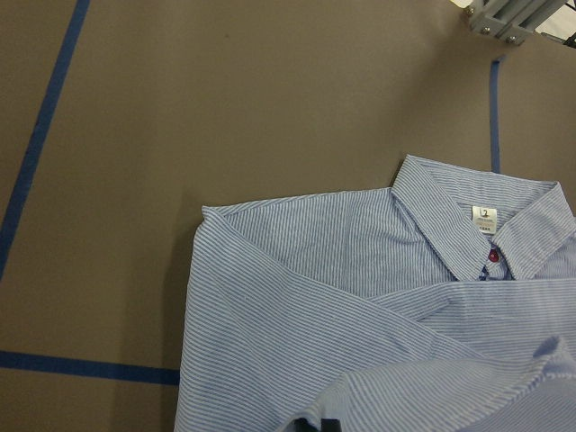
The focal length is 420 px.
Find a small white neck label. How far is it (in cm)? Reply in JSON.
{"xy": [484, 216], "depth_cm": 38.9}
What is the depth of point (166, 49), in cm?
35.4
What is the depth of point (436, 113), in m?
0.41
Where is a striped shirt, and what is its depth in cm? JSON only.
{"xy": [299, 283], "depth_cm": 32.8}
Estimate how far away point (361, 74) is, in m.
0.40
